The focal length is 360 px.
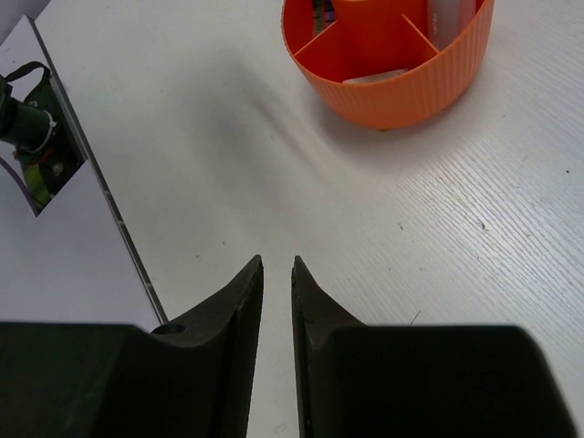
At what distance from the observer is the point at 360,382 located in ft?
0.10

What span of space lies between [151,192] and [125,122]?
0.401 feet

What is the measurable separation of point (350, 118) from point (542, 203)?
156mm

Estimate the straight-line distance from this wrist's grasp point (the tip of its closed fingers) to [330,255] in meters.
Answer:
0.17

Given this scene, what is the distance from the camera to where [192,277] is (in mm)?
377

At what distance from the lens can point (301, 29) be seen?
0.940 ft

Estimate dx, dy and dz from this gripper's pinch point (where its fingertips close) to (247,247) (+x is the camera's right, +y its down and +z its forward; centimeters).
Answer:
(-3.8, 0.6, 20.6)

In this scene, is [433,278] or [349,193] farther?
[349,193]

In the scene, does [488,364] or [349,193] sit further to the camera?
[349,193]

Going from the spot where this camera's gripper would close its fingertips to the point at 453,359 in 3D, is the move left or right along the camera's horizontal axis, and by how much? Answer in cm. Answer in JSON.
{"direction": "right", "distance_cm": 2.1}

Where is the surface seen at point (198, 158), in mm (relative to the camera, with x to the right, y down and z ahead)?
(-107, -75, 407)

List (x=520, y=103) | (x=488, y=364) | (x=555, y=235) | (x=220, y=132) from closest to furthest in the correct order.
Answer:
(x=488, y=364) < (x=555, y=235) < (x=520, y=103) < (x=220, y=132)

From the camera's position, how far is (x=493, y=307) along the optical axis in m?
0.26

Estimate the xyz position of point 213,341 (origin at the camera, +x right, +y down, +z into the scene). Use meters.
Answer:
(-0.014, 0.021, 0.065)

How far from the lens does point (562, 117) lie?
0.26 m

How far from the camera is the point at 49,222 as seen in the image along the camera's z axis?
50.2 cm

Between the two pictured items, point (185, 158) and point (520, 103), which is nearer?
point (520, 103)

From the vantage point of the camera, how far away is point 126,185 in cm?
44.9

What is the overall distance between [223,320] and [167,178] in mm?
371

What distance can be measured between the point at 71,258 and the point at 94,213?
0.223 ft

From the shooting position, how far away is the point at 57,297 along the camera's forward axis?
462mm

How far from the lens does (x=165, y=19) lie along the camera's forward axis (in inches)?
19.09

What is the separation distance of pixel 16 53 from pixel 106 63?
26.0 centimetres

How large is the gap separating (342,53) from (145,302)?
1.055ft

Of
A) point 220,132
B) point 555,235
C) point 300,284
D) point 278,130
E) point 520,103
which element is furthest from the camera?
point 220,132

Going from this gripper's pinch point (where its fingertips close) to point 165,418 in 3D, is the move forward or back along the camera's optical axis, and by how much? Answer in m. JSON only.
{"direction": "back", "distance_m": 0.103}

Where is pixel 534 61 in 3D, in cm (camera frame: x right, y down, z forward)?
(19.1, -12.8, 27.8)
